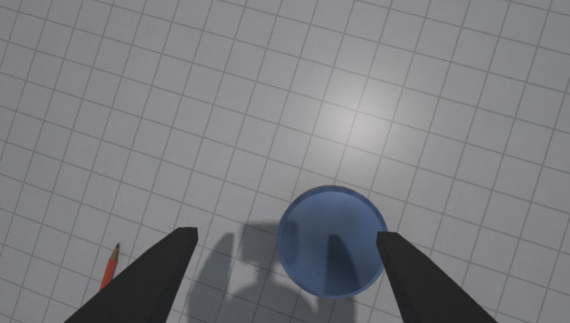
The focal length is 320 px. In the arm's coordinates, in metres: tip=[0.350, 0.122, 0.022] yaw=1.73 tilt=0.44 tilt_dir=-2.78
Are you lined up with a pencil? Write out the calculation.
Pencil: at (109, 268)
Spot straight below the gripper: (301, 205)
Offset right in the picture: about -0.171 m
Offset up in the picture: about -0.064 m
Picture right, in the arm's axes = (cos(yaw), sin(yaw)) = (cos(1.73), sin(1.73)) = (-0.159, 0.987)
Picture up, in the arm's axes = (-sin(yaw), cos(yaw)) = (-0.987, -0.159)
Move = offset right * picture right + offset up * picture up = -0.171 * (-0.159, 0.987) + (-0.064) * (-0.987, -0.159) = (0.090, -0.159) m
Goal = tip + move = (0.350, 0.122) + (0.090, -0.159) = (0.440, -0.037) m
Length of the move = sqrt(0.090^2 + (-0.159)^2) = 0.183 m
Lined up (within 0.02 m)? 0.183 >= 0.02, so no
